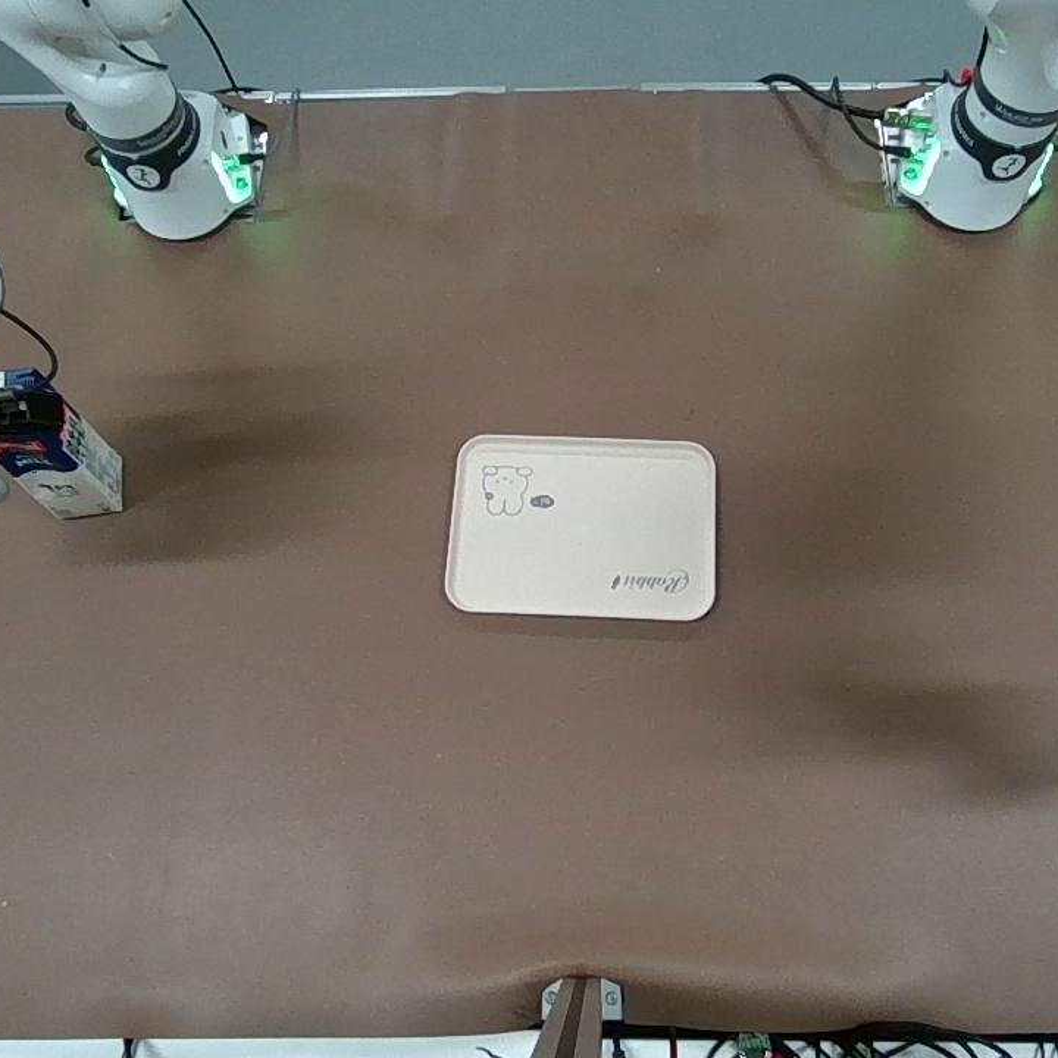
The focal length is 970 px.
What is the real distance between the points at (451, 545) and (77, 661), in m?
0.437
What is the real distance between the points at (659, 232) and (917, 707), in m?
0.673
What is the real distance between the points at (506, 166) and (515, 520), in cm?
50.6
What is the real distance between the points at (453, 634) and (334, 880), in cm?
28.5
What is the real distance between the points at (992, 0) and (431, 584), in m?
0.832
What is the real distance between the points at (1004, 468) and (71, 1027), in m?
1.167
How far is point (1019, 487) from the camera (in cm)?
114.1
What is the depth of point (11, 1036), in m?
0.956
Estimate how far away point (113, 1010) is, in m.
0.958
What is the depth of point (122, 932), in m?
0.986
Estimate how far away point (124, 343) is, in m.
1.232
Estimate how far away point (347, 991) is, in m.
0.963
